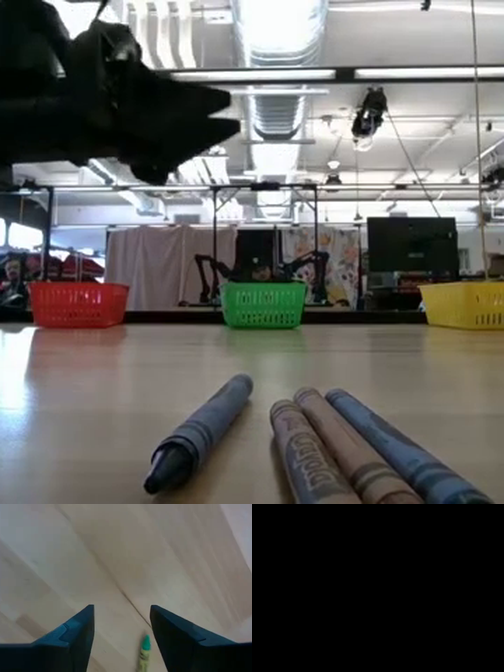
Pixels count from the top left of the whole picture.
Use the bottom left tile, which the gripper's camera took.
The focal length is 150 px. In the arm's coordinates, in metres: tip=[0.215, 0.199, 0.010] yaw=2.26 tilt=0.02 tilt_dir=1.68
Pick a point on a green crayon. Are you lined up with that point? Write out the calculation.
Green crayon: pixel (143, 653)
Going straight down, the gripper lands at: (125, 602)
Error right in the picture: about 0.019 m
Error up in the picture: about -0.054 m
Picture right, in the arm's axes = (cos(yaw), sin(yaw)) = (cos(2.26), sin(2.26)) = (-0.636, 0.772)
Picture up, in the arm's axes = (-sin(yaw), cos(yaw)) = (-0.772, -0.636)
Move = error right * picture right + error up * picture up = 0.019 * (-0.636, 0.772) + (-0.054) * (-0.772, -0.636) = (0.030, 0.049) m
New position = tip + move = (0.215, 0.199) + (0.030, 0.049) = (0.245, 0.248) m
Distance to move = sqrt(0.030^2 + 0.049^2) = 0.057 m
Lined up (within 0.02 m)? 0.057 >= 0.02, so no
